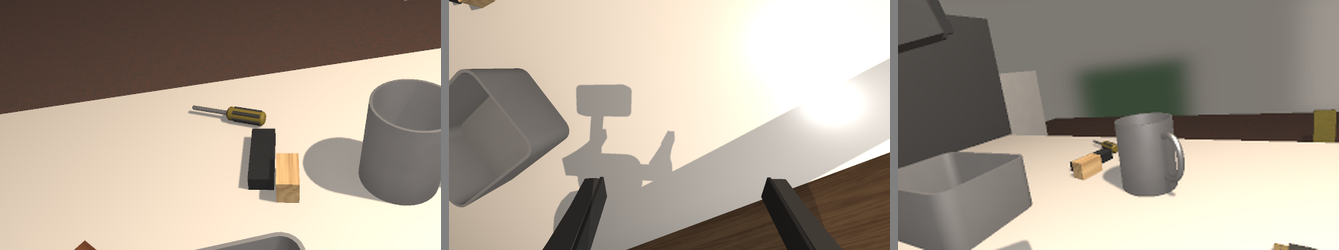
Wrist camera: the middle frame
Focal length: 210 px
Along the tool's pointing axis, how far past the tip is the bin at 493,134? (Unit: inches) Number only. 9.7
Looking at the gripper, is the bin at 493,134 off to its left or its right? left
